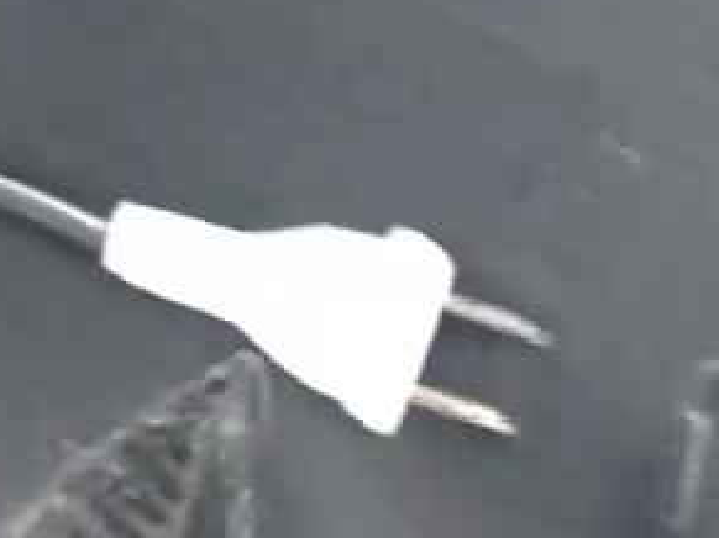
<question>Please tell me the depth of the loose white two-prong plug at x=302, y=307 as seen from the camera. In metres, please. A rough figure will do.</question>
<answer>Maybe 0.15 m.</answer>
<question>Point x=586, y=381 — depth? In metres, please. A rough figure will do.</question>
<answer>0.15 m.</answer>
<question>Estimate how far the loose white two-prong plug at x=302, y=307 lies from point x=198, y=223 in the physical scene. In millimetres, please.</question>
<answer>Roughly 18 mm.</answer>
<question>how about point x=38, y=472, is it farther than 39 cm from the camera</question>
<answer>nope</answer>
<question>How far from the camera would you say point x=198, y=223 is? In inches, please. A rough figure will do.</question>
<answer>It's 6 in away.</answer>
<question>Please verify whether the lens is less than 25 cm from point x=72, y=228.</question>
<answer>yep</answer>
